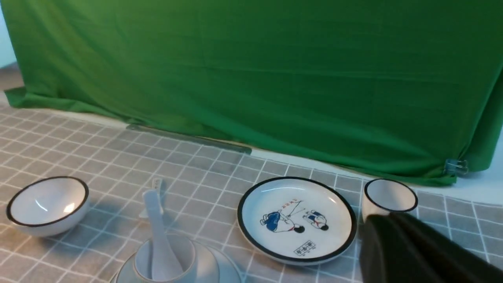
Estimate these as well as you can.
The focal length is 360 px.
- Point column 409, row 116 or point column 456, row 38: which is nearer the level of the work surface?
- Point column 409, row 116.
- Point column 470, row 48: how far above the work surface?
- 10.0 inches.
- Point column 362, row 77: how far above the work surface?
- 7.1 inches.
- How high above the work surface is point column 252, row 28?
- 9.5 inches.
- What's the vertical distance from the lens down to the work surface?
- 17.1 inches.
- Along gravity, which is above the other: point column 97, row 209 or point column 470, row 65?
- Point column 470, row 65.
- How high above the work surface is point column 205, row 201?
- 0.0 inches.
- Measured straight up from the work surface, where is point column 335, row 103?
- 4.9 inches.
